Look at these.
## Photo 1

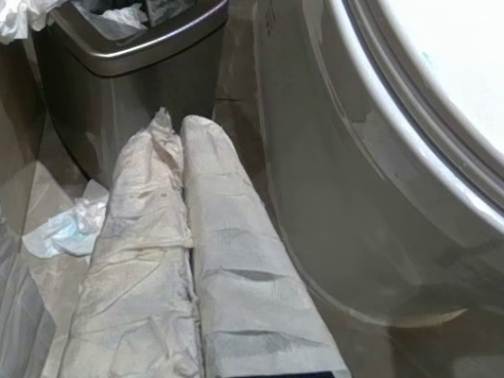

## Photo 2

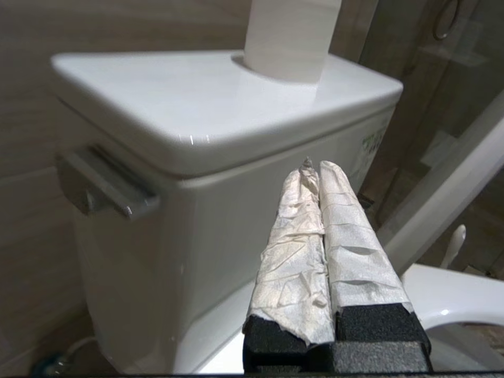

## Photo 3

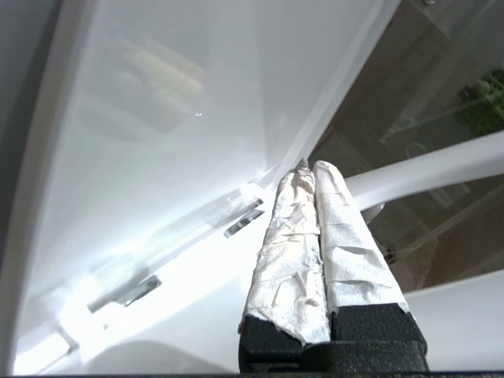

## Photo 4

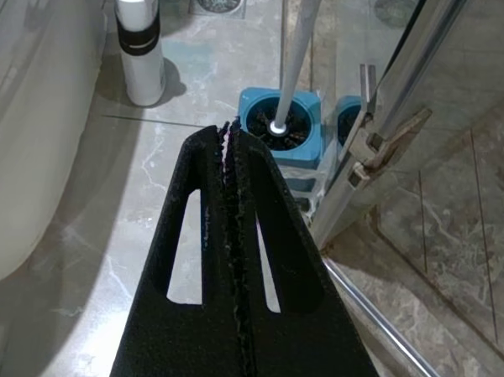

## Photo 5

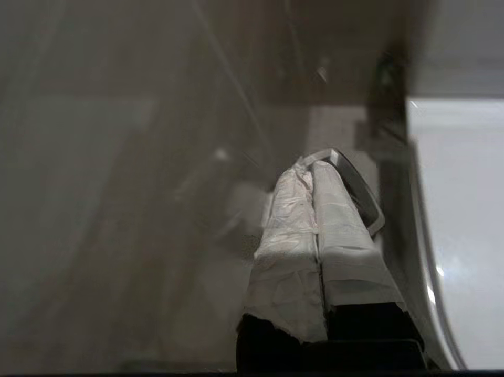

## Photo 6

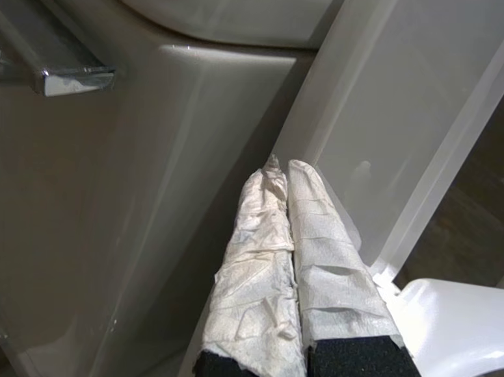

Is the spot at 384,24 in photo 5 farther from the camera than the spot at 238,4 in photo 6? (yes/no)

Yes.

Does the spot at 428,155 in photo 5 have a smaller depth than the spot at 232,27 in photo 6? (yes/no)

No.

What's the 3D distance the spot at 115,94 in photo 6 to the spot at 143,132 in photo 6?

1.8 centimetres.

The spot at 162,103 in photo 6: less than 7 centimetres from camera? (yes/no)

No.

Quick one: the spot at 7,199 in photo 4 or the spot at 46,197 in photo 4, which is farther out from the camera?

The spot at 46,197 in photo 4.

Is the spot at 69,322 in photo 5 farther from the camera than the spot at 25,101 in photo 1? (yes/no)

No.

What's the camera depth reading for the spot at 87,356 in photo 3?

27.9 centimetres.

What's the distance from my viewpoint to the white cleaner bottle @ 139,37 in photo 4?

68.2 centimetres.

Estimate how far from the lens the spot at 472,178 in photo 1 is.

39.6 centimetres.

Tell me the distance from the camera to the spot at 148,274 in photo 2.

29.1 centimetres.

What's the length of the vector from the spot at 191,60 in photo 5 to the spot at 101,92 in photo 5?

16.2 centimetres.

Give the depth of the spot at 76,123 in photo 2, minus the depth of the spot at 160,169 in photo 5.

-10.1 centimetres.

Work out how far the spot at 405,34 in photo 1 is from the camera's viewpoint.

41.2 centimetres.

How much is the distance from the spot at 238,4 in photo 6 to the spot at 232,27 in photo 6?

0.6 centimetres.

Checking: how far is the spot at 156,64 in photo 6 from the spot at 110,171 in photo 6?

5.2 centimetres.

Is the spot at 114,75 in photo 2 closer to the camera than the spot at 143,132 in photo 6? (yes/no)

No.

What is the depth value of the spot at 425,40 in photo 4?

36.4 centimetres.

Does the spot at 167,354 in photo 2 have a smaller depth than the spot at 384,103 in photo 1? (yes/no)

Yes.

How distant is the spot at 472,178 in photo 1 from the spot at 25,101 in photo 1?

58.1 centimetres.

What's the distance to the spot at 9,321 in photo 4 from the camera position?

66.4 centimetres.

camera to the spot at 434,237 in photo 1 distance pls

46.0 centimetres.

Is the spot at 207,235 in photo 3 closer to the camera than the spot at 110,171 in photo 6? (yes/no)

No.

